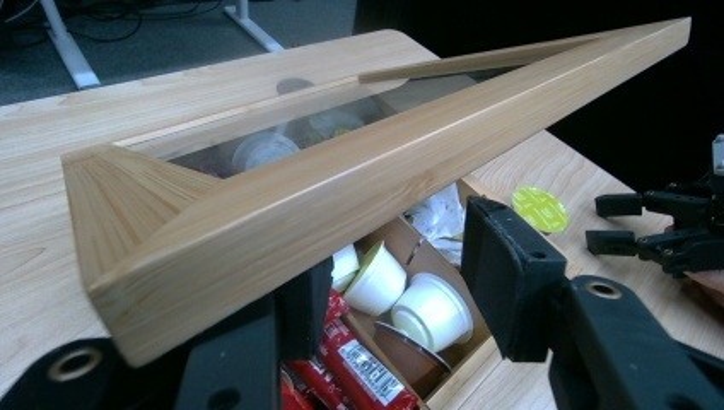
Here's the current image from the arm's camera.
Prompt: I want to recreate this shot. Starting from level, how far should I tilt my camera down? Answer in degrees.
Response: Roughly 48°.

